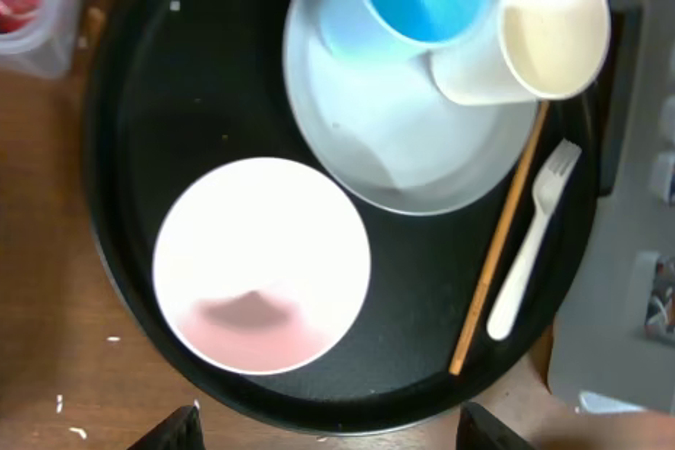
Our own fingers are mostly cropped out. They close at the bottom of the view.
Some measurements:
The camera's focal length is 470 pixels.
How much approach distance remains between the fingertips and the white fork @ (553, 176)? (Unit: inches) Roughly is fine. approximately 11 in
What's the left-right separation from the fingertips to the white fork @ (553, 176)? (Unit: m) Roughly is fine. right by 0.17 m
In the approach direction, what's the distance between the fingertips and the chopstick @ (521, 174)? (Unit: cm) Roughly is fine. approximately 28 cm
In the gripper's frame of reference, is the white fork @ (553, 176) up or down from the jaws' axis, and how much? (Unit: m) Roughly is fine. down by 0.03 m
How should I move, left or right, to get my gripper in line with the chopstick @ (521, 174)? right
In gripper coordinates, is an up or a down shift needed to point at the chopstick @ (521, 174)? down
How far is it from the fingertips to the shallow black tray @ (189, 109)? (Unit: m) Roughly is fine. approximately 0.24 m
